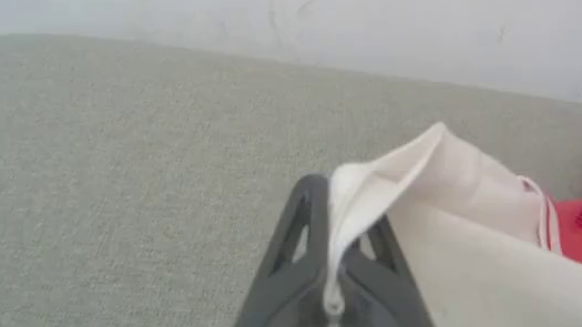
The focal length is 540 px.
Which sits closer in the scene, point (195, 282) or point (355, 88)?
point (195, 282)

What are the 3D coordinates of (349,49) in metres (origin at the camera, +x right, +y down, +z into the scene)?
(0.071, -0.137, 0.650)

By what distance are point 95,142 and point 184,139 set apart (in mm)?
59

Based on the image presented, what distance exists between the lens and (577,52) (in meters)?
0.607

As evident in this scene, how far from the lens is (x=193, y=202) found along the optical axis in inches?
13.61

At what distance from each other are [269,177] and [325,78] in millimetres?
148

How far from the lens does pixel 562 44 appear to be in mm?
603

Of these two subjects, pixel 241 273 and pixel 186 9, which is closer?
pixel 241 273

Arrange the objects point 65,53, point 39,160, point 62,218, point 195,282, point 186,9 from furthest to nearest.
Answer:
point 186,9
point 65,53
point 39,160
point 62,218
point 195,282

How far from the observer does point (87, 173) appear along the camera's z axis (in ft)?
1.204

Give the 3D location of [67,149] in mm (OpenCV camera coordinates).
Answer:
(-150, -10, 386)

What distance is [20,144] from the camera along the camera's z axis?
391 mm

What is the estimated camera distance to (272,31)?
0.650 m

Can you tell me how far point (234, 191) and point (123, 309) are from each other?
0.099 metres

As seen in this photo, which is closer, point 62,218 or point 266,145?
point 62,218

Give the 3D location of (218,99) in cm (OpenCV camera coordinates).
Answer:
(-5.6, -5.1, 44.2)

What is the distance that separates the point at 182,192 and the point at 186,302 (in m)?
0.081

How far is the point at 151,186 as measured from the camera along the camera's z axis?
35.7 cm

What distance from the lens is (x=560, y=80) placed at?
63.4cm

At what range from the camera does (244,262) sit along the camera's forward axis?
0.312m

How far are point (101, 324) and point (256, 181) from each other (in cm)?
12.6

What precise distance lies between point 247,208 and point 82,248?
0.311ft

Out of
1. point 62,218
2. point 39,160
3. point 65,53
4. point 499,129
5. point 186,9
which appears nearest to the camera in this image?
point 62,218
